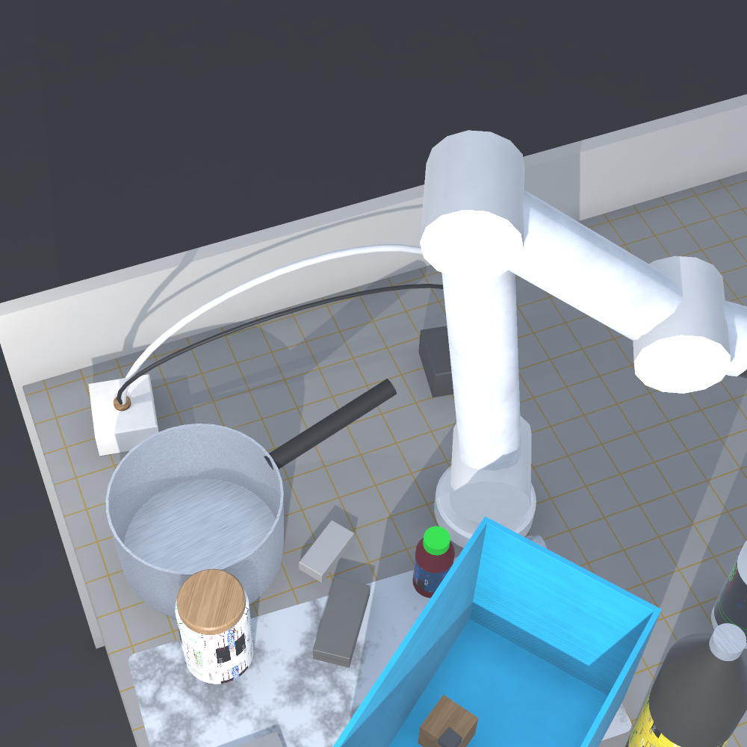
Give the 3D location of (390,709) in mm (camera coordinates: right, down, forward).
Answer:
(17, 344, 1388)

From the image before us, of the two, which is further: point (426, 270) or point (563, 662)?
point (426, 270)

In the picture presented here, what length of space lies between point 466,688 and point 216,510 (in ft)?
1.223

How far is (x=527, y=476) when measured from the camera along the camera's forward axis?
5.081ft

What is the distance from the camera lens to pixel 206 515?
164.6 cm

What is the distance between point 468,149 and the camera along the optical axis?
1222mm

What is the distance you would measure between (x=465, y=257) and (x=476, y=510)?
43.5cm

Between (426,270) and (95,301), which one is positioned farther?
(426,270)

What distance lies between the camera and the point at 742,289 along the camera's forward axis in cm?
189.2

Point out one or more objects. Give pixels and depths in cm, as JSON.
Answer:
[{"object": "pot", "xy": [209, 503], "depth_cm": 165.6}, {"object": "block", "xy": [326, 550], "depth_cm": 160.4}]

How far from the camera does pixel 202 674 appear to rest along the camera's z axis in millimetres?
1501

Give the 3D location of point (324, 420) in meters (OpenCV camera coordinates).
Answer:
(-0.057, 0.055, 1.583)

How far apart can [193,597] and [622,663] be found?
0.463 meters

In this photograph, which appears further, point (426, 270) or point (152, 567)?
point (426, 270)

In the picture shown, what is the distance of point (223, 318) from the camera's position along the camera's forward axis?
5.959 feet

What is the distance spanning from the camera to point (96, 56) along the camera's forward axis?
3.312 meters

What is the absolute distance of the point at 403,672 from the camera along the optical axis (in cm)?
136.0

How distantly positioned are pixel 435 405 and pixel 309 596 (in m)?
0.319
